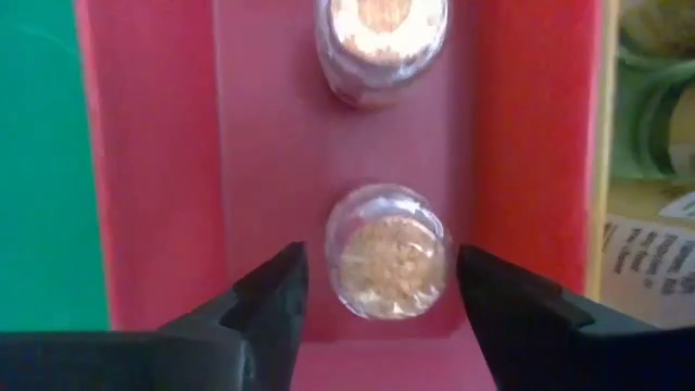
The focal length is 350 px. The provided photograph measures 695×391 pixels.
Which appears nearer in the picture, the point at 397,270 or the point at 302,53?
the point at 397,270

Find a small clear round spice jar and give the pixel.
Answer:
(388, 266)

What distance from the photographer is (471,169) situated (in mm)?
151

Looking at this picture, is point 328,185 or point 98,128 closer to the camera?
point 98,128

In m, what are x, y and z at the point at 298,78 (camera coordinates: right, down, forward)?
(-0.022, -0.050, 0.149)

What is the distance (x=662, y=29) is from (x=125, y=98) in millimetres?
188

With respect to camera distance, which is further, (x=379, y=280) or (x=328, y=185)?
(x=328, y=185)

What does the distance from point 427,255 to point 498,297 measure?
0.78 inches

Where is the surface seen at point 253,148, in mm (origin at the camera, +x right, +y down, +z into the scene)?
(-41, -21, 152)

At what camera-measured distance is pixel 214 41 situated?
0.145 metres

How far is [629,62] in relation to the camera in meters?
0.144

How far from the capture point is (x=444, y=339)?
0.523ft

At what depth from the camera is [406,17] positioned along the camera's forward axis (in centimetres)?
9.0

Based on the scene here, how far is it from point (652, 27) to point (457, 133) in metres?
0.083

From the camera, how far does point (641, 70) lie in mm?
143

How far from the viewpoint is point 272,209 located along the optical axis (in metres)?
0.155

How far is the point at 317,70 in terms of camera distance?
148 mm

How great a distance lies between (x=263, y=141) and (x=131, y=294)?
0.255 feet
